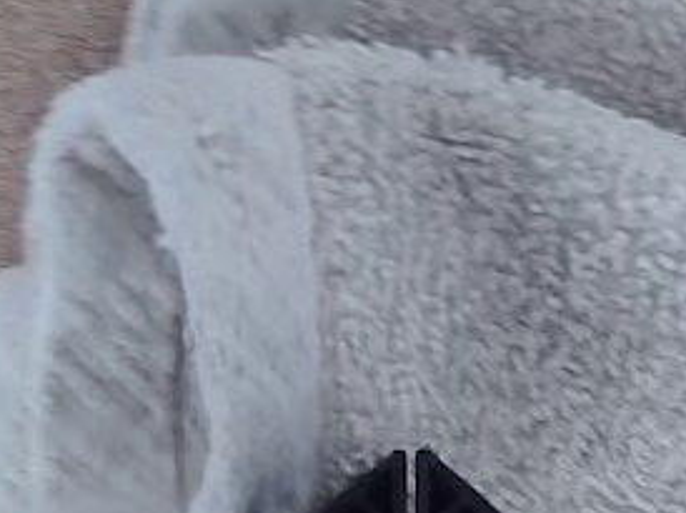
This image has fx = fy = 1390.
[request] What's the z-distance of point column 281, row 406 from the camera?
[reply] Approx. 5.3 inches.
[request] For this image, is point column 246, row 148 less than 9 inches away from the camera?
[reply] Yes.
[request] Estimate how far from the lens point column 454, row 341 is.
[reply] Approx. 5.6 inches.
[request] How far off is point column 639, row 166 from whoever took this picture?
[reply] Approx. 5.5 inches.
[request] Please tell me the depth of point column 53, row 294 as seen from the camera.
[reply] Approx. 5.3 inches.
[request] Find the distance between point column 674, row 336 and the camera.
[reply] Approx. 5.6 inches.
